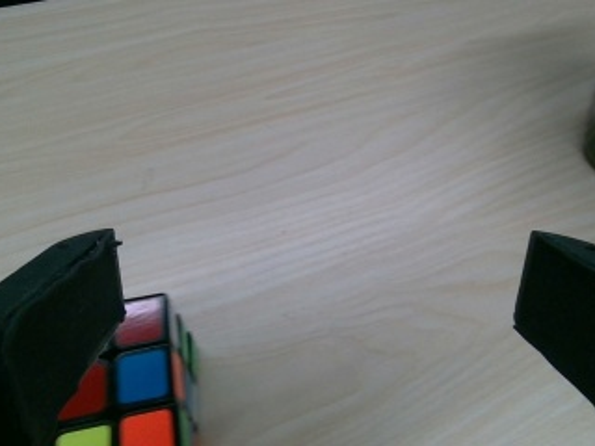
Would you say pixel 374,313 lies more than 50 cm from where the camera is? no
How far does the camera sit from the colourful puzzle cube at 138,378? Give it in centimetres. Along the camera's viewing axis, the colourful puzzle cube at 138,378 is 12.5 cm out.
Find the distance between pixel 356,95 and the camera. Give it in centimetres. Measured from the camera, pixel 356,95 is 28.9 cm away.
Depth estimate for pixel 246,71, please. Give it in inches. The z-distance from the camera to pixel 246,71 is 11.7 in.
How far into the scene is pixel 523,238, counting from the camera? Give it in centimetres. Looking through the camera, pixel 523,238 is about 23.2 cm away.
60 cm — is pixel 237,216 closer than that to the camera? yes
